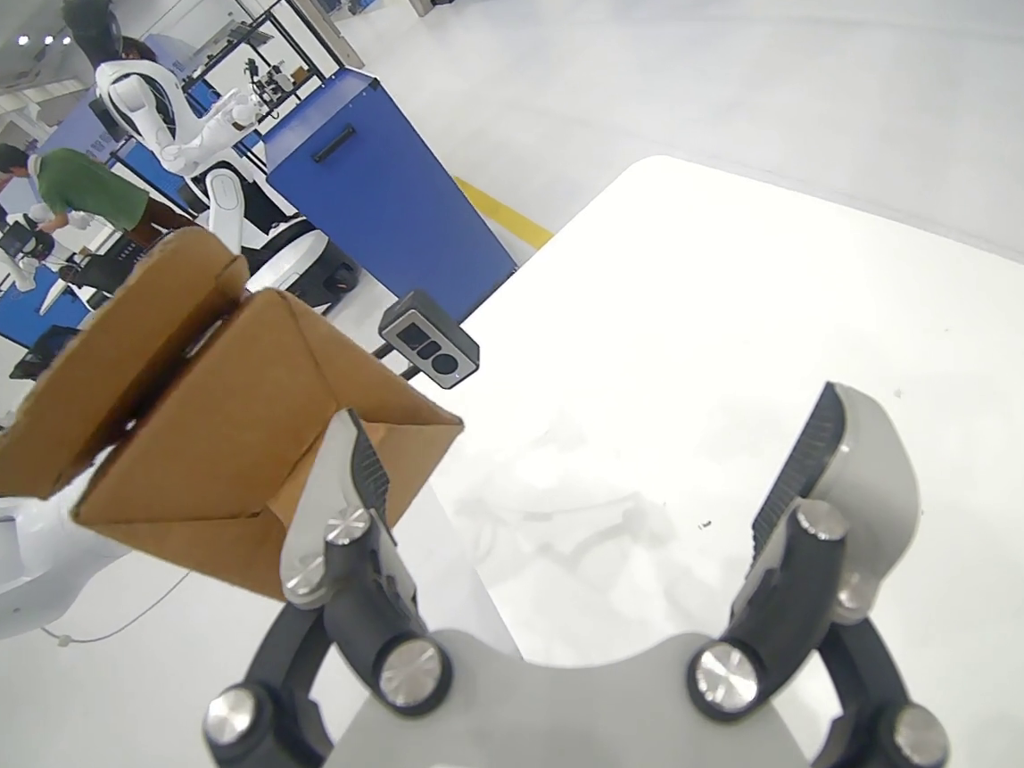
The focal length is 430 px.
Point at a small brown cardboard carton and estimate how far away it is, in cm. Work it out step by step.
Pixel: (215, 390)
Edges: (143, 550), (319, 315)
Size in pixels = sqrt((319 - 143)^2 + (550 - 315)^2) = 294 px
Real size: about 9.1 cm
Depth = focal length * real size / size in pixels = 430 * 9.1 / 294 = 13.3 cm
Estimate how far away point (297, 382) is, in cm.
13.8
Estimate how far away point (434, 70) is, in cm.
405.0
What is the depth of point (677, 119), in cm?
194.7
